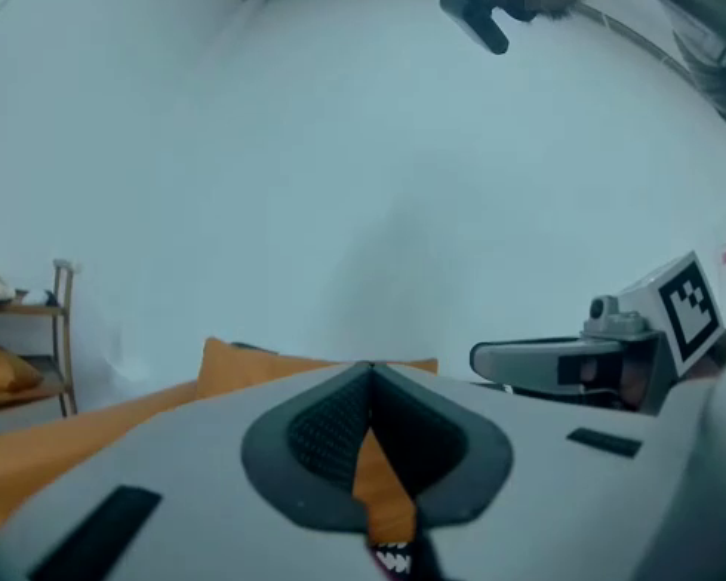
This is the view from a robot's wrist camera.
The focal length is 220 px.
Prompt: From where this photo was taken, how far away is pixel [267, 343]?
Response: ~61.7 centimetres

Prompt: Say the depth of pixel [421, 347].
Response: ~58.5 centimetres

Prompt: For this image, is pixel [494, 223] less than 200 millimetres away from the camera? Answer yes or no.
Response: no

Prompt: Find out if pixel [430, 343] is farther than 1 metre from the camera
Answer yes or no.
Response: no

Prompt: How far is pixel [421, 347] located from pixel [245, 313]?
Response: ~50.9 centimetres

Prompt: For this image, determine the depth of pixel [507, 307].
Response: ~56.3 centimetres

